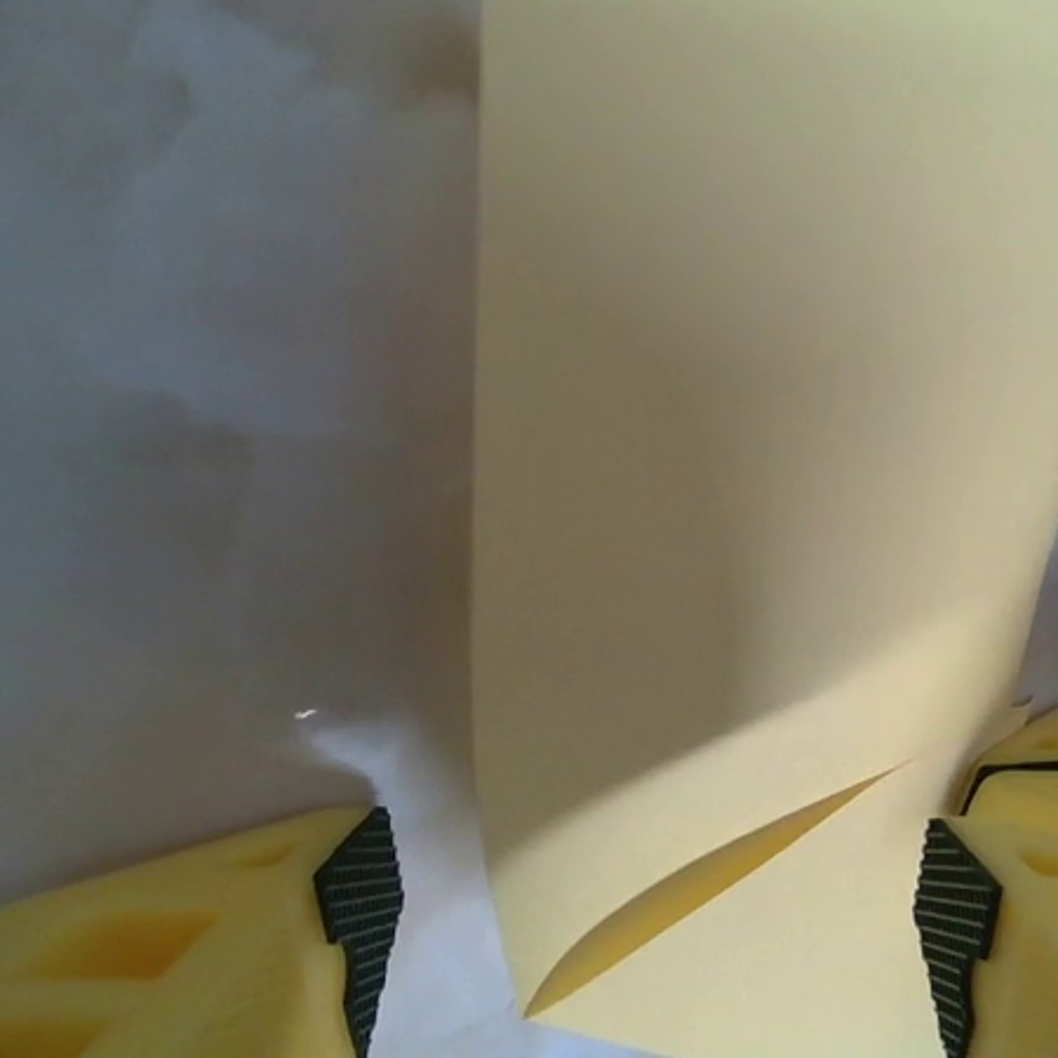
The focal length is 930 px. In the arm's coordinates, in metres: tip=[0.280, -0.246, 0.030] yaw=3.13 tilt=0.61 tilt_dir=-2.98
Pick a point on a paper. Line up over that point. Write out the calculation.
Paper: pixel (812, 193)
Where the gripper would land: (579, 778)
Error right in the image ~ 0.029 m
Error up in the image ~ 0.062 m
Image right, in the arm's axes = (cos(yaw), sin(yaw)) = (cos(3.13), sin(3.13)) = (-1.000, 0.012)
Image up, in the arm's axes = (-sin(yaw), cos(yaw)) = (-0.012, -1.000)
Move = error right * image right + error up * image up = 0.029 * (-1.000, 0.012) + 0.062 * (-0.012, -1.000) = (-0.030, -0.062) m
Goal = tip + move = (0.280, -0.246) + (-0.030, -0.062) = (0.250, -0.308) m
Distance to move = sqrt((-0.030)**2 + (-0.062)**2) = 0.069 m
Lined up before the move (within 0.02 m)? 0.069 >= 0.02, so no
